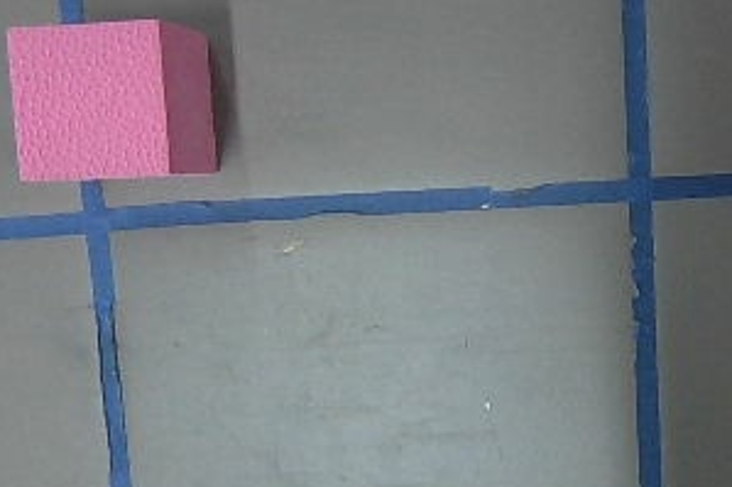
Prompt: The pinkish-red block width (cm)? Just the number.
Response: 8

